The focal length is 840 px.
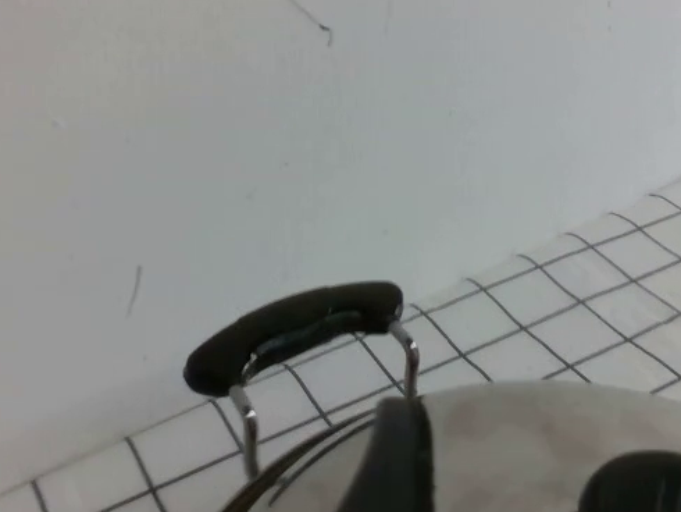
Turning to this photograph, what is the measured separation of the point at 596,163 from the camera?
0.611 m

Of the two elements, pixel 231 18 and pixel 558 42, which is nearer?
pixel 231 18

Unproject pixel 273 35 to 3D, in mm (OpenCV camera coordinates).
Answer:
(-32, -105, 400)

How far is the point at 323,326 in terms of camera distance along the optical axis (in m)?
0.308

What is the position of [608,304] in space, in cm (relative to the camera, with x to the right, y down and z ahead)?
(19.0, 3.4, 60.0)

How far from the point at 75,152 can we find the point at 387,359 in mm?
264

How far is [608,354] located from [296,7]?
30.9 centimetres

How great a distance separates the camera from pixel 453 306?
595 mm

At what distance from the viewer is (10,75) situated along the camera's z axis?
1.096 ft

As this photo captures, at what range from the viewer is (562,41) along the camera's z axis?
521 millimetres

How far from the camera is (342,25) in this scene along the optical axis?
0.422m

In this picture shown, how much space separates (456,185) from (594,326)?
5.67 inches

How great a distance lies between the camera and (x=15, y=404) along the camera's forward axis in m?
0.402

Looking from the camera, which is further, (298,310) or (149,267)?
(149,267)

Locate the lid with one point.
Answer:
(527, 448)

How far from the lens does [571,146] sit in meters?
0.582

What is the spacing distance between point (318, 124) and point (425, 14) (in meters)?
0.083
